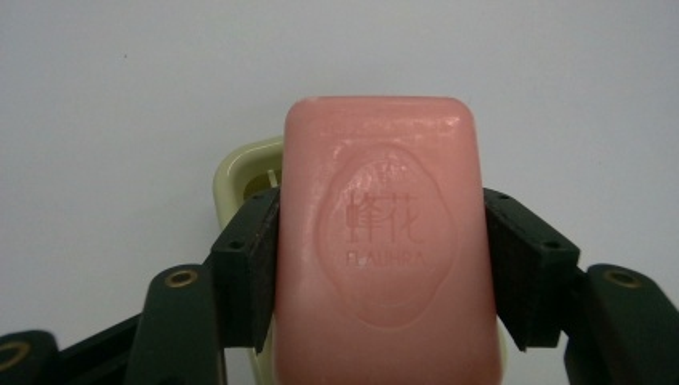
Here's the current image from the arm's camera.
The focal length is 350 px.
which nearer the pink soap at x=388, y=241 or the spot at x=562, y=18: pink soap at x=388, y=241
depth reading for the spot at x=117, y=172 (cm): 18.0
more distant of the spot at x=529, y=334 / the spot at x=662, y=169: spot at x=662, y=169
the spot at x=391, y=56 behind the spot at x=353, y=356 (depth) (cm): 16.0
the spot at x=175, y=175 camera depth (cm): 18.1
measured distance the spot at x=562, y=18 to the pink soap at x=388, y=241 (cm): 27.6
